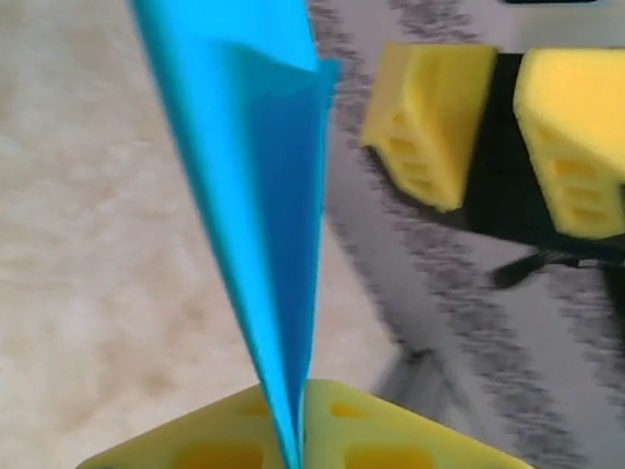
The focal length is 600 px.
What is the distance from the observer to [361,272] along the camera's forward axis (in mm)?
793

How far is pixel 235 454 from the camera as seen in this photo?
7.3cm

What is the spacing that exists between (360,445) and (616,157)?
93mm

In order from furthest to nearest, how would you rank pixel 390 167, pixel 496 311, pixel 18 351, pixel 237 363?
pixel 496 311 > pixel 237 363 > pixel 18 351 > pixel 390 167

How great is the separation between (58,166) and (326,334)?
1.026 feet

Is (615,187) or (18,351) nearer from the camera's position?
(615,187)

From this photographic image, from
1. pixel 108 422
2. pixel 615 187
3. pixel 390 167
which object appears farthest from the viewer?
pixel 108 422

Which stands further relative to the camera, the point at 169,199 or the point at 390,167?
the point at 169,199

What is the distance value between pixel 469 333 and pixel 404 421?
0.726 meters

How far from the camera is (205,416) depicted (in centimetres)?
7.9

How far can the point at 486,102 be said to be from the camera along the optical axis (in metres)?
0.198

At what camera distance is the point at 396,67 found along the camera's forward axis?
0.164 metres

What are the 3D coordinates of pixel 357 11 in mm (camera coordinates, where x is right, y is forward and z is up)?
(54, 704, 269)

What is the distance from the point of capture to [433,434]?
74mm

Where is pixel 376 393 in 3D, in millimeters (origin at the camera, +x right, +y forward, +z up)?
(68, 643, -166)

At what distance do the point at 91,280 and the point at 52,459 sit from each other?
0.376ft

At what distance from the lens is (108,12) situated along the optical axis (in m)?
0.528

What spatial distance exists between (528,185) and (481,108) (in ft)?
0.100

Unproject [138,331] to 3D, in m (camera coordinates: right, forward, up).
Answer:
(-0.119, 0.413, -0.066)

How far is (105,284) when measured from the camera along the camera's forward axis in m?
0.407

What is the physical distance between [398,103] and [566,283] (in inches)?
24.36

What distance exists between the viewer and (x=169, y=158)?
516 millimetres

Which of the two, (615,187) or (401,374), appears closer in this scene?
(615,187)
